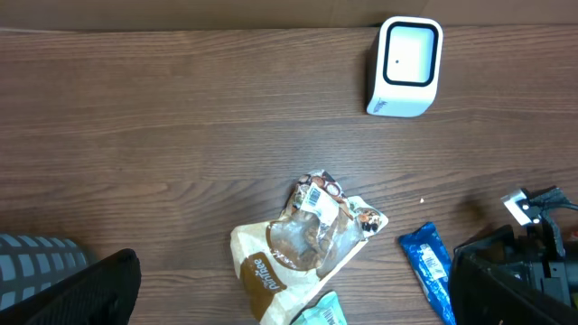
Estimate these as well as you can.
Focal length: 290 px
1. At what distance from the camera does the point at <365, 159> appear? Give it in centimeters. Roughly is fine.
From where the picture was taken, the point at <365, 159> is about 45 centimeters away.
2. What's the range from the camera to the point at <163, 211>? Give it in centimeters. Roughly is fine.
The point at <163, 211> sits 42 centimeters from the camera.
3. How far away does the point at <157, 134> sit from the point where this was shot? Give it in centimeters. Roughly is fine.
Along the camera's viewing axis, the point at <157, 134> is 45 centimeters out.
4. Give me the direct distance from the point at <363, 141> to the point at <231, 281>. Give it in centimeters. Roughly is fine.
In the real scene, the point at <363, 141> and the point at <231, 281> are separated by 28 centimeters, point to point.
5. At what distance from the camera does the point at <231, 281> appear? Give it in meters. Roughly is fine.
The camera sees the point at <231, 281> at a depth of 0.41 meters.
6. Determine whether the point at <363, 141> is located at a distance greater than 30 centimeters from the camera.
Yes.
